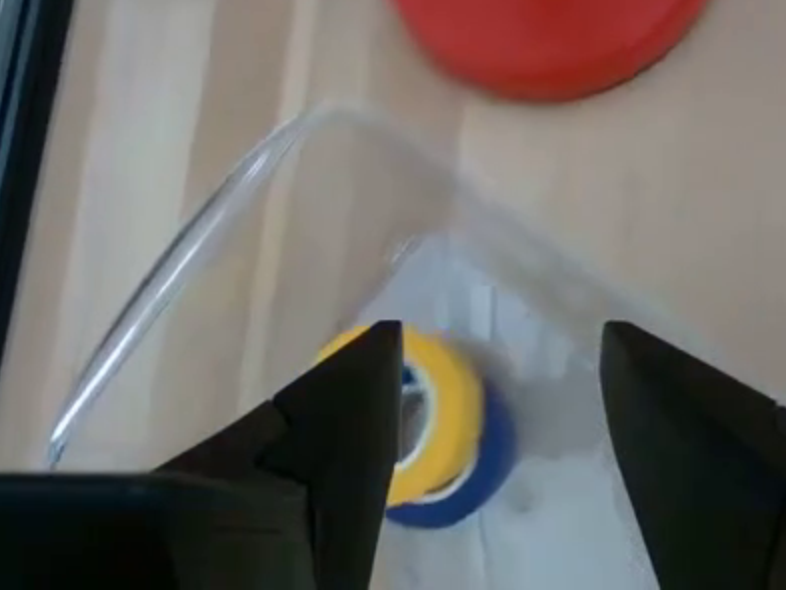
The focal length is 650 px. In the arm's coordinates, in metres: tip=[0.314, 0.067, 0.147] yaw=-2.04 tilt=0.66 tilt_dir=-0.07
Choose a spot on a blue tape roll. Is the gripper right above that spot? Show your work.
Blue tape roll: at (445, 507)
Where the gripper would land: (581, 379)
Gap right in the picture ~ -0.049 m
Gap up in the picture ~ -0.045 m
Picture right, in the arm's axes = (cos(yaw), sin(yaw)) = (cos(-2.04), sin(-2.04)) = (-0.452, -0.892)
Picture up, in the arm's axes = (-sin(yaw), cos(yaw)) = (0.892, -0.452)
Move = gap right * picture right + gap up * picture up = -0.049 * (-0.452, -0.892) + (-0.045) * (0.892, -0.452) = (-0.018, 0.064) m
Goal = tip + move = (0.314, 0.067) + (-0.018, 0.064) = (0.296, 0.131) m
Length of the move = sqrt((-0.018)**2 + 0.064**2) = 0.066 m
Lined up (within 0.02 m)? 0.066 >= 0.02, so no
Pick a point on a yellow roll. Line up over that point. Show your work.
Yellow roll: at (449, 383)
Where the gripper would land: (581, 379)
Gap right in the picture ~ -0.041 m
Gap up in the picture ~ -0.002 m
Picture right, in the arm's axes = (cos(yaw), sin(yaw)) = (cos(-2.04), sin(-2.04)) = (-0.452, -0.892)
Picture up, in the arm's axes = (-sin(yaw), cos(yaw)) = (0.892, -0.452)
Move = gap right * picture right + gap up * picture up = -0.041 * (-0.452, -0.892) + (-0.002) * (0.892, -0.452) = (0.017, 0.037) m
Goal = tip + move = (0.314, 0.067) + (0.017, 0.037) = (0.331, 0.104) m
Length of the move = sqrt(0.017**2 + 0.037**2) = 0.041 m
Already lined up (within 0.02 m)? 0.041 >= 0.02, so no
